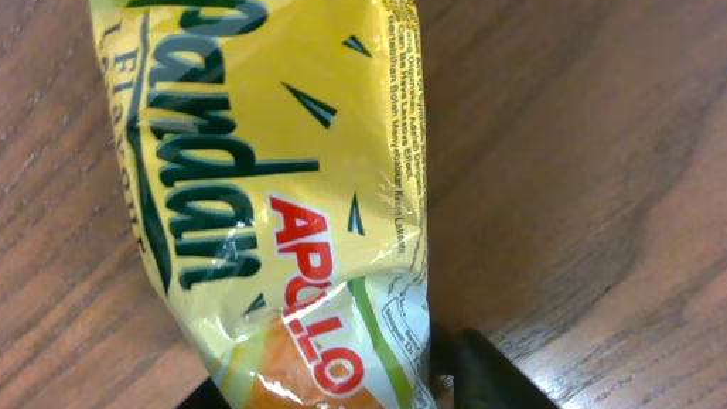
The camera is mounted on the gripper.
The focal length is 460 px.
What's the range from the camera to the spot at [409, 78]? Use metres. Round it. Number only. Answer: 0.07
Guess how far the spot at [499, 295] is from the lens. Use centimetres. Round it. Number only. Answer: 10
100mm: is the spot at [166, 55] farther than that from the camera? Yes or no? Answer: no
